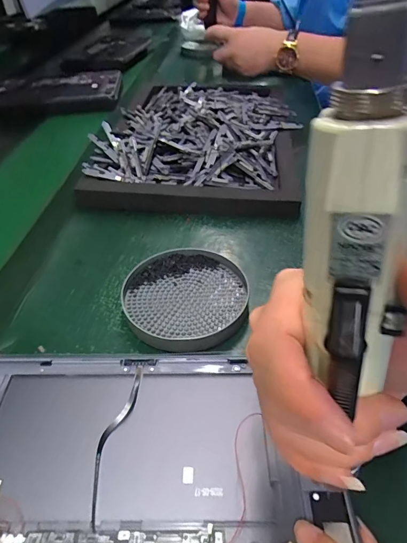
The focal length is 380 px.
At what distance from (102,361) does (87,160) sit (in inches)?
12.40

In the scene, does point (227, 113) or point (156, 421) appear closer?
point (156, 421)

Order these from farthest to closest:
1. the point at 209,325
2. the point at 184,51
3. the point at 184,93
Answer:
the point at 184,51, the point at 184,93, the point at 209,325

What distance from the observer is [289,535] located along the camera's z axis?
0.663ft

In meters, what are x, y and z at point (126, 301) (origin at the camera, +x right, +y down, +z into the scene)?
(-0.071, 0.028, 0.351)

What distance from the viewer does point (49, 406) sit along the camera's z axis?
26.2 centimetres

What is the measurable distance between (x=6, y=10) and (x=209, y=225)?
4.944 ft

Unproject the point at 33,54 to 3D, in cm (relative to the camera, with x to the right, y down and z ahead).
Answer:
(-59.6, -76.3, 134.0)

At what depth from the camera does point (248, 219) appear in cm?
45.1

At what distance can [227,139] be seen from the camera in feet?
1.71

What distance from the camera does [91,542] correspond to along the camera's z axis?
0.20m

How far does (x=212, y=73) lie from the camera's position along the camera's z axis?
37.90 inches

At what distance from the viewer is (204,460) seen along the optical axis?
233 mm

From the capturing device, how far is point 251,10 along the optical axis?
92.1 cm

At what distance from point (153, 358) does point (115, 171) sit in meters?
0.29

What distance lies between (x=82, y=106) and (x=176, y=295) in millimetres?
533

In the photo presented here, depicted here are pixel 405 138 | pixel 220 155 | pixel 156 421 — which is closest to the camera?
pixel 405 138

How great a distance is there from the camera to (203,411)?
0.26 meters

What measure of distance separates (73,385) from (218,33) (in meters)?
0.65

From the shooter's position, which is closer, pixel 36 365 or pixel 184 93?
pixel 36 365

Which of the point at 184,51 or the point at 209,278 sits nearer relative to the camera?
the point at 209,278

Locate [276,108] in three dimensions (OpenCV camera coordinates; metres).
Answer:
(0.123, -0.275, 0.644)

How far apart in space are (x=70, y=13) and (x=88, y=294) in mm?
1306
